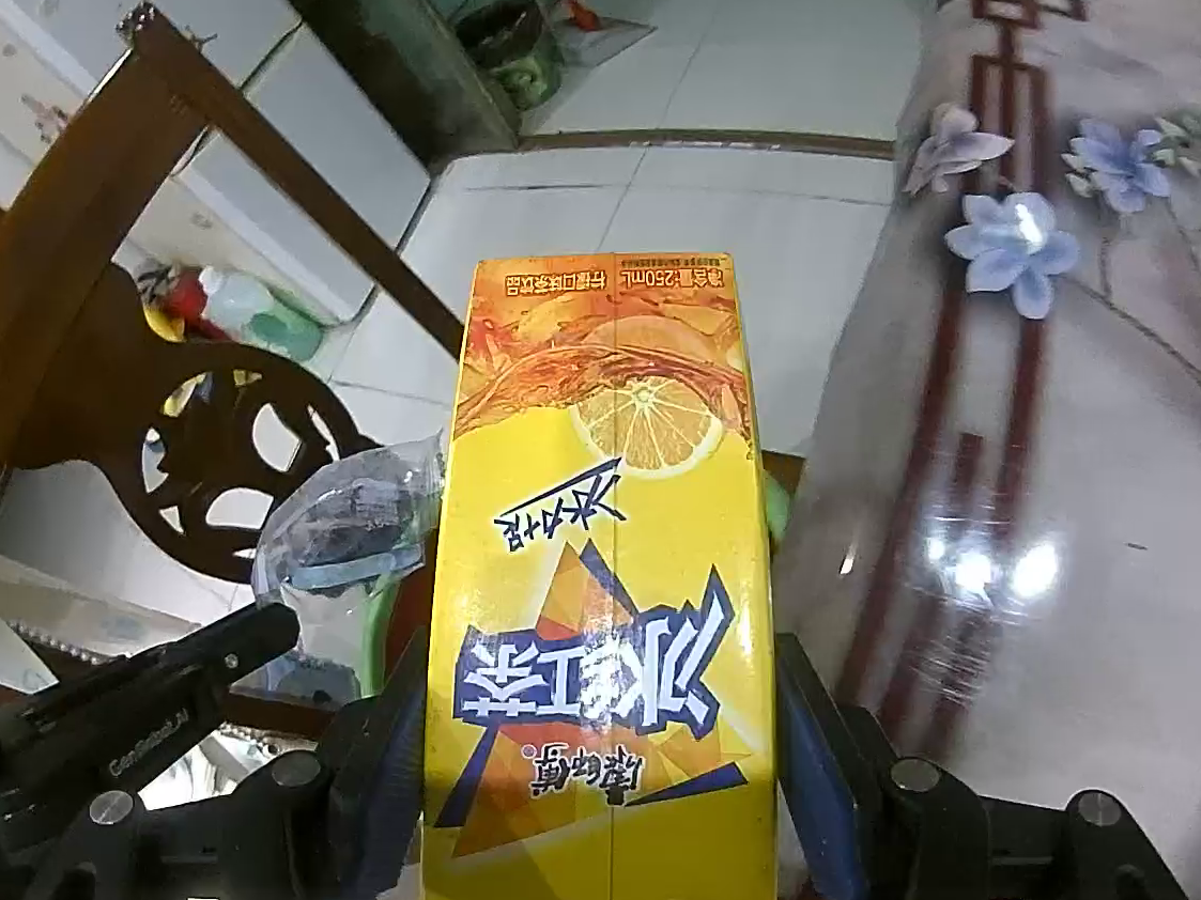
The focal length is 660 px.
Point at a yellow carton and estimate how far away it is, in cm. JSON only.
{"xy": [599, 723], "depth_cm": 9.5}
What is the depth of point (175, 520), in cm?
38.3
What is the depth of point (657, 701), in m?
0.096
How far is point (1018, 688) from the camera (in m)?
0.166
